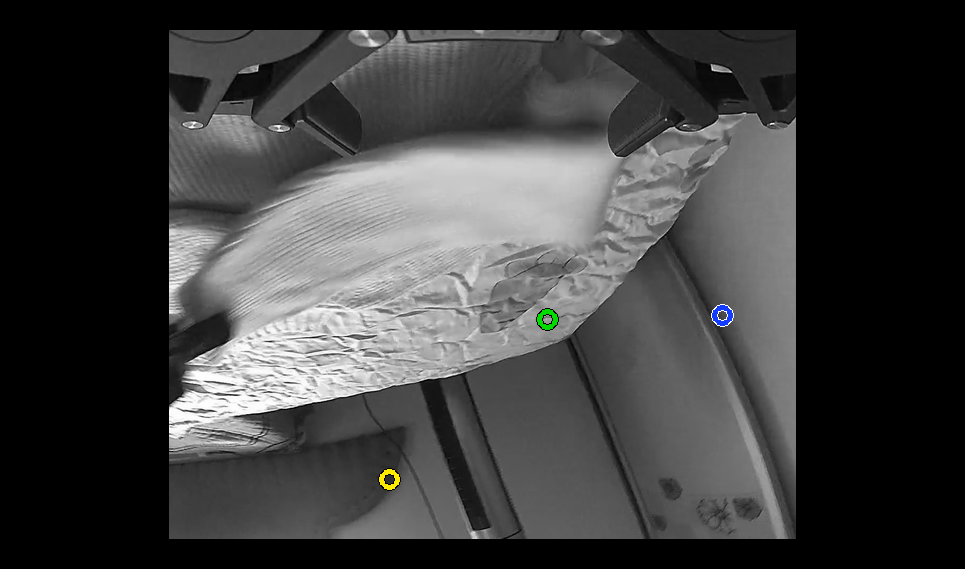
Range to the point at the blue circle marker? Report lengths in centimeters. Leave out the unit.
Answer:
79.2
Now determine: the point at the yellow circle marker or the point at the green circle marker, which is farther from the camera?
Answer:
point at the yellow circle marker
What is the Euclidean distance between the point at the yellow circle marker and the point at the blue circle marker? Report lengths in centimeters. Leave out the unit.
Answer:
122.6
